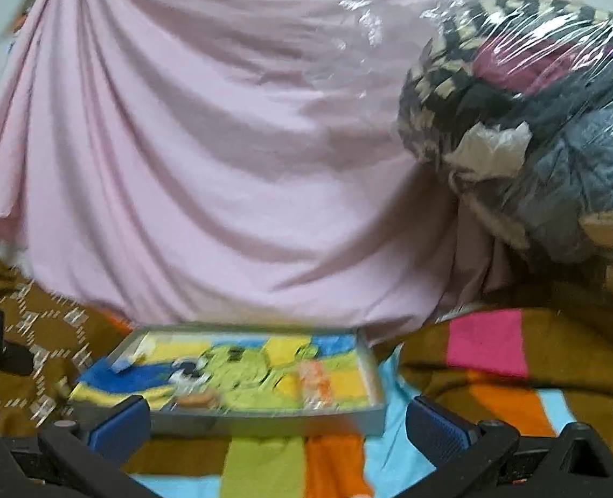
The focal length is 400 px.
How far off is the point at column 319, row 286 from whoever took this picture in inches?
24.3 inches.

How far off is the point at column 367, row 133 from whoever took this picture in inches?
25.9 inches.

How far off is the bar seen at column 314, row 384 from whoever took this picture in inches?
16.5 inches.

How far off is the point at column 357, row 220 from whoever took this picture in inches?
25.0 inches.

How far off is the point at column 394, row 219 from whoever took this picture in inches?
25.4 inches.

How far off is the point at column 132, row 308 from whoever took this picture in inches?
23.7 inches.

